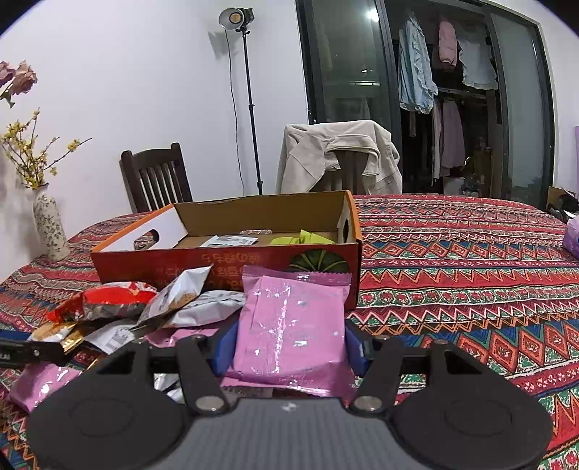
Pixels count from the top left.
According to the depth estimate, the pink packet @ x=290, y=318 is 0.129 metres from the camera.
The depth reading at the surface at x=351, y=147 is 1.097 metres.
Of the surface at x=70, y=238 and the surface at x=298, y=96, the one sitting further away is the surface at x=298, y=96.
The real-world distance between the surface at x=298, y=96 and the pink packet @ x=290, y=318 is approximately 1.977 metres.
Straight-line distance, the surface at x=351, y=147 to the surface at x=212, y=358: 1.180 metres.
